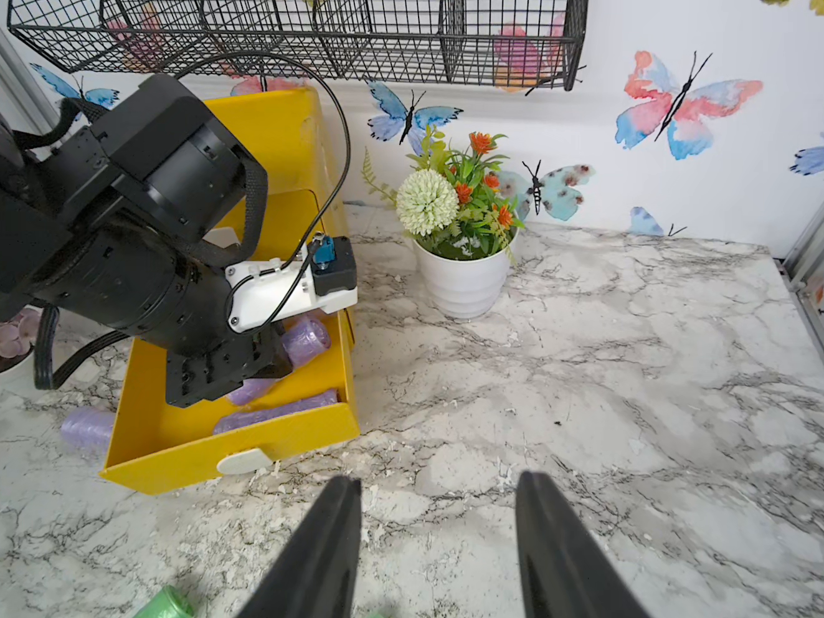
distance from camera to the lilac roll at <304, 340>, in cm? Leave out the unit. 32.3
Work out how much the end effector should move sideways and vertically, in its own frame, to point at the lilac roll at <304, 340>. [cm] left 9.7, then down 10.6
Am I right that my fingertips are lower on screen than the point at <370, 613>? no
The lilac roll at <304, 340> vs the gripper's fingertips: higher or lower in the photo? higher
